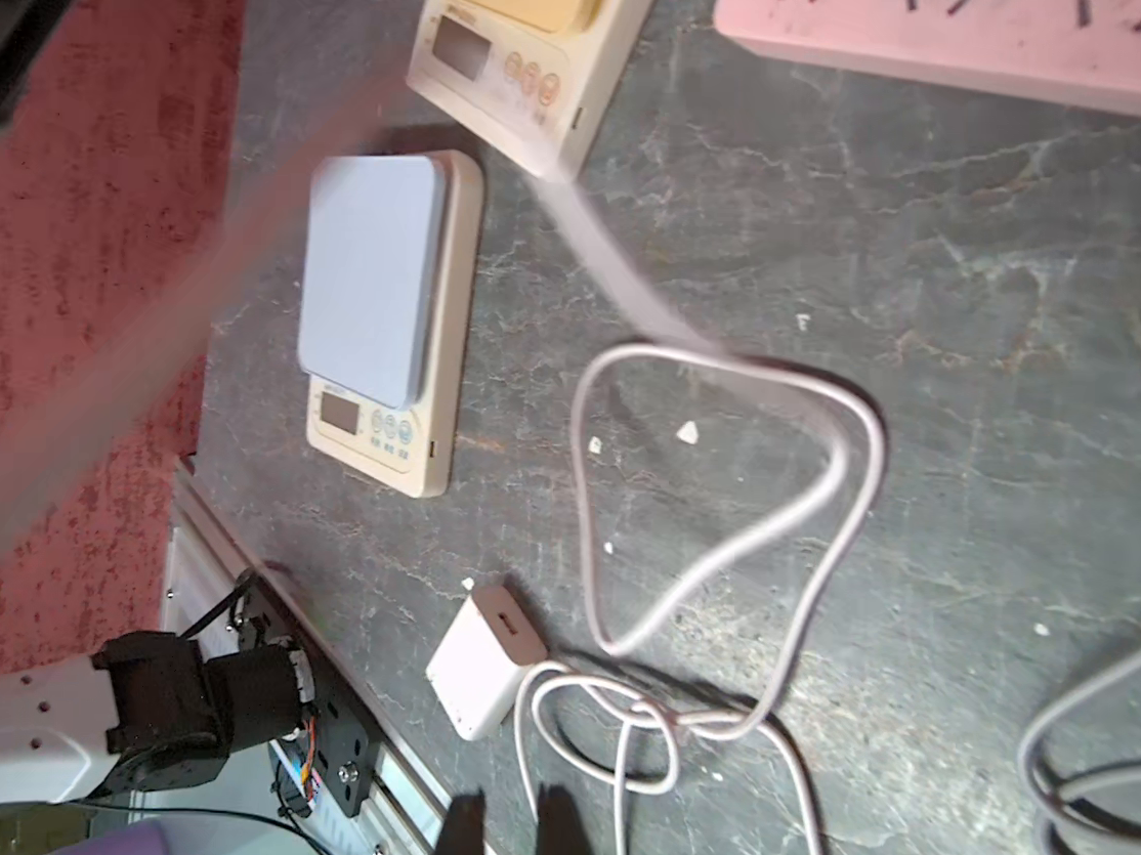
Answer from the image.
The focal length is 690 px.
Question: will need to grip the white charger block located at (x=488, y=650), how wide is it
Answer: about 6.6 cm

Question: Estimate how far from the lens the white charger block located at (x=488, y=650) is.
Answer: about 33.8 cm

